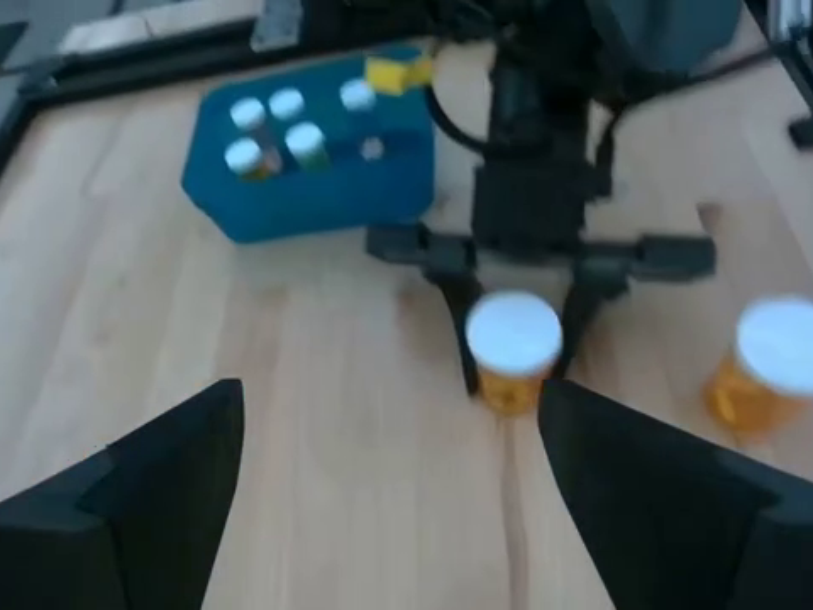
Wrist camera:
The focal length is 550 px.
1. To make the smaller cap at (285, 102)'s bounding box enclose the bottle at (790, 366) as well, do you extend it on the right or left side?
a) right b) left
a
2. After turning the image a quarter turn clockwise, would the smaller cap at (285, 102) sit above or below the white cap at (512, 327)?
a) below b) above
b
3. Scanning the photo from the right edge inward, does the white cap at (512, 327) show up later than the bottle at (790, 366)?
a) no b) yes
b
4. If this photo were flipped upside down, would the smaller cap at (285, 102) appear above the white cap at (512, 327)?
a) yes b) no
b
5. Which of the white cap at (512, 327) or the smaller cap at (285, 102) would a ball rolled straight from the camera at constant speed hit first, if aimed at each in turn?
a) the white cap b) the smaller cap
a
